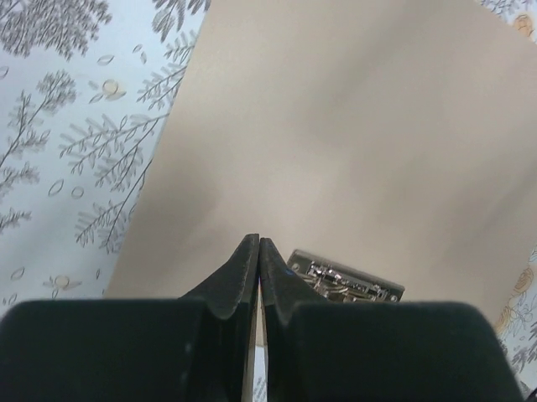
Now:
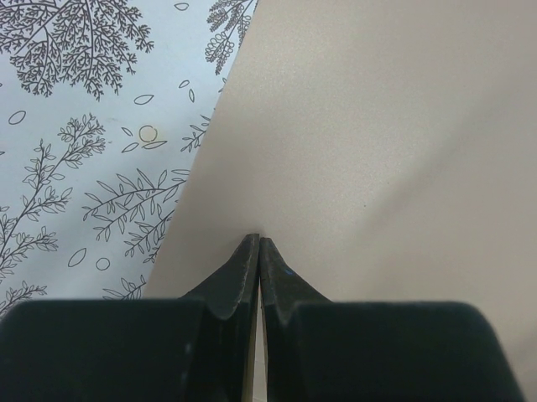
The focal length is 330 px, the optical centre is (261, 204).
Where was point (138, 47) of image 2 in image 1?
[99, 18]
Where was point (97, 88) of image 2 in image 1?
[67, 51]
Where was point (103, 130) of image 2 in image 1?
[74, 83]
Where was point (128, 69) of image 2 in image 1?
[92, 36]
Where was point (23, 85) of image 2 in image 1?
[5, 46]
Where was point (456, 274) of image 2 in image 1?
[354, 195]
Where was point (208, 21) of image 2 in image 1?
[153, 1]
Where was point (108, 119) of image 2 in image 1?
[78, 74]
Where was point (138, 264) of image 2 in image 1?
[106, 192]
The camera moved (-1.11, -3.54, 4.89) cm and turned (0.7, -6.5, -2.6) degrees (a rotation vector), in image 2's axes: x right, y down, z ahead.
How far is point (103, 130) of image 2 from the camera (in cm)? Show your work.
Same point in image 1: (74, 83)
Lens distortion: small
Without the rotation = (74, 83) rotated by (-0.7, 6.5, 2.6) degrees = (126, 87)
Parallax in y = 87 - 130 = -43 px
Pixels from centre = 87 - 204 = -117 px
Depth = (focal length · move down - pixels from centre · move ahead) / parallax = (330 · (-3.54) - (-117) · 4.89) / (-43) = (-1168.2 - (-572.13)) / (-43) = -596.07 / (-43) = 13.9 cm
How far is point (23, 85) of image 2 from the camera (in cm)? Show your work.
Same point in image 1: (5, 46)
Lens distortion: small
Without the rotation = (5, 46) rotated by (-0.7, 6.5, 2.6) degrees = (68, 53)
Parallax in x = 68 - 23 = 45 px
Pixels from centre = 68 - 261 = -193 px
Depth = (focal length · move right - pixels from centre · move ahead) / parallax = (330 · (-1.11) - (-193) · 4.89) / 45 = (-366.3 - (-943.77)) / 45 = 577.47 / 45 = 12.8 cm
